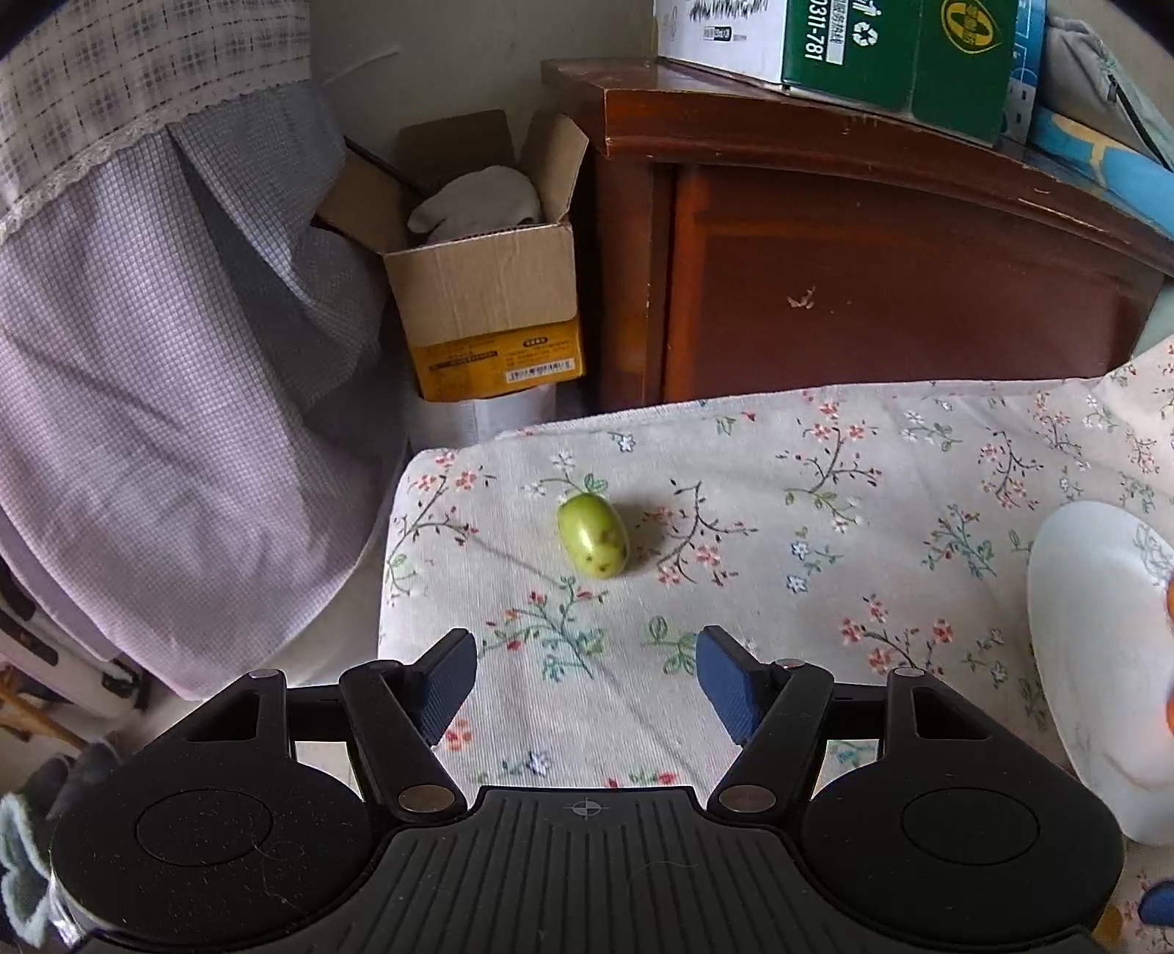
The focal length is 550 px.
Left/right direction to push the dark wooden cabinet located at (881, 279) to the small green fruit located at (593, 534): left.
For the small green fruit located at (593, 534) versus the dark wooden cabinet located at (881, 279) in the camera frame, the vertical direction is down.
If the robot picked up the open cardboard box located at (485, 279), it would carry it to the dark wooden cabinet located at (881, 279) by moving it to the right in the frame.
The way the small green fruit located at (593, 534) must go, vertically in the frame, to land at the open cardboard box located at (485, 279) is up.
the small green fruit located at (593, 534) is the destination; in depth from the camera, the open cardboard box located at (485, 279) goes closer
